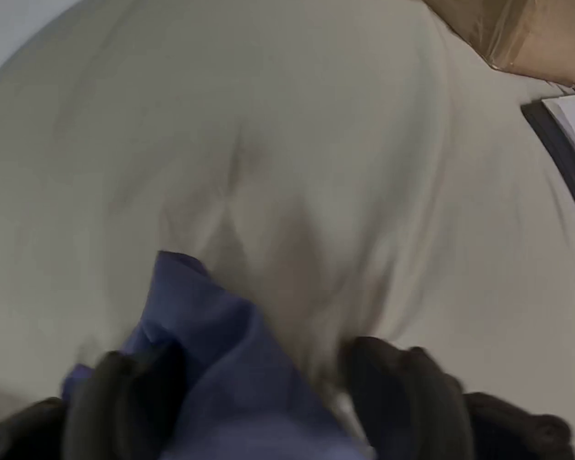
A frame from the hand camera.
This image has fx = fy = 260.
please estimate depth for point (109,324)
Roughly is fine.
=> About 11 cm
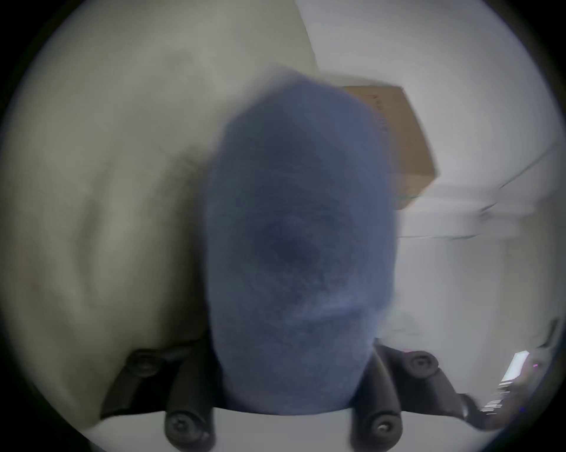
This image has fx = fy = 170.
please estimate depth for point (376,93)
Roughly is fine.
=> About 63 cm
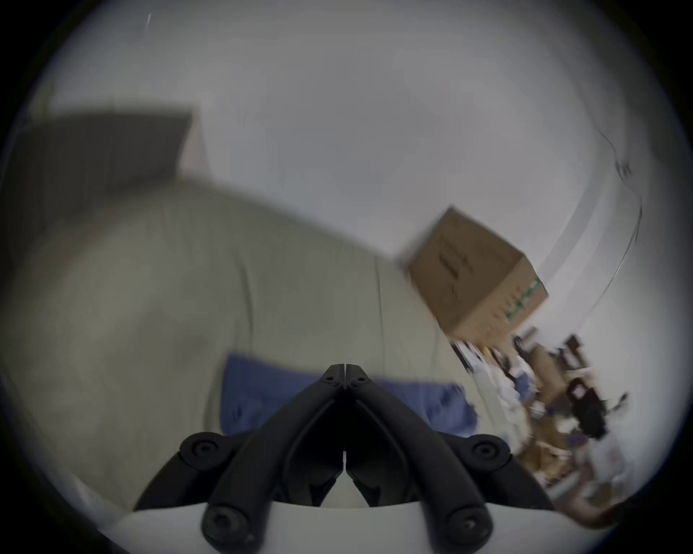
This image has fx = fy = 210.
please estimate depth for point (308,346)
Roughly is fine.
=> About 41 cm
